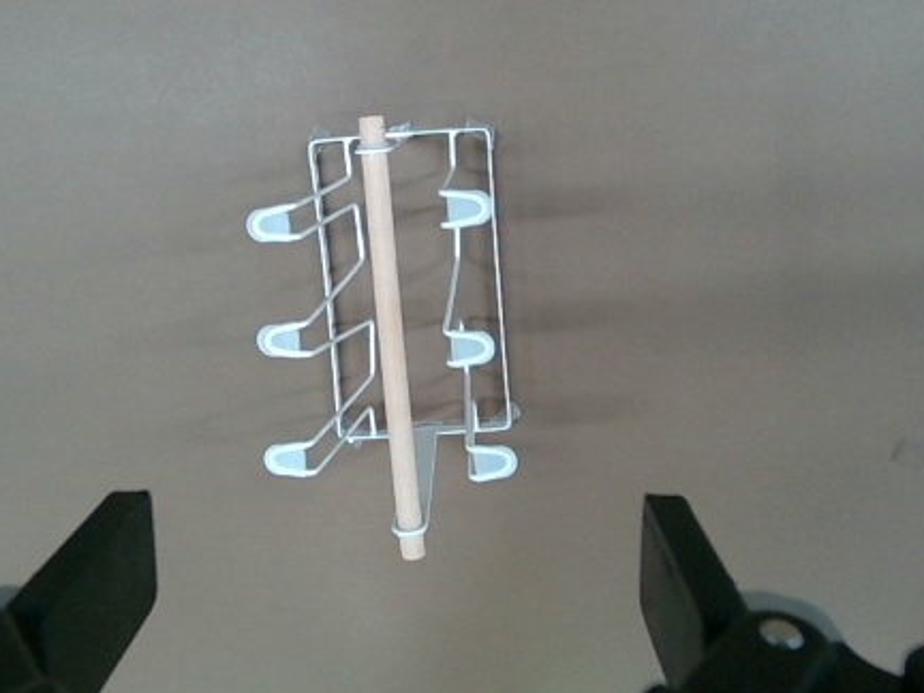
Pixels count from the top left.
In this image, is the wooden rod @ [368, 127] less than 40 cm from the tips of the fingers? Write 1 for yes and 0 for no. -> 1
